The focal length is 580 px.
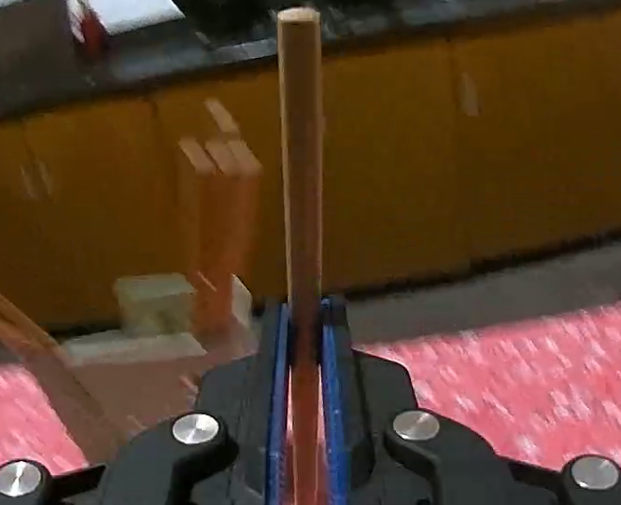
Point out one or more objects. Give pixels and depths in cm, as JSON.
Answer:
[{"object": "holder", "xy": [156, 312], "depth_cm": 34.9}]

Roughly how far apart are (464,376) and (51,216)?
4.565 feet

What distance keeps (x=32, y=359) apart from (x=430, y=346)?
31.2 cm

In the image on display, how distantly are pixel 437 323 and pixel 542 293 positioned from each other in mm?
309

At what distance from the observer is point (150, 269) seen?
62.96 inches

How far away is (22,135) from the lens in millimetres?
1406

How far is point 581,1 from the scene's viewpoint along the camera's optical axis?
1.256 metres

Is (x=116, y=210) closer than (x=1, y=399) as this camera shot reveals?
No

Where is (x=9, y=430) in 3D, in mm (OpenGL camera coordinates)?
(-263, -167, -447)

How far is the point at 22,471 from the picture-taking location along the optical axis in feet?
0.231

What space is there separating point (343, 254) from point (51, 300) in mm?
900

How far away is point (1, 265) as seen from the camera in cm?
159.9

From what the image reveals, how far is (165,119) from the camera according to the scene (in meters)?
1.396

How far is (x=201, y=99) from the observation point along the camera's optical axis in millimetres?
1373

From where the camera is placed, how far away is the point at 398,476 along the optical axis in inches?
3.07

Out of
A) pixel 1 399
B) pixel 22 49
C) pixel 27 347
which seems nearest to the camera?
pixel 27 347

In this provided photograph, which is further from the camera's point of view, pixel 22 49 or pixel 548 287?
pixel 22 49

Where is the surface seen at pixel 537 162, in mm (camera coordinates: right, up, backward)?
(614, 229, -1462)
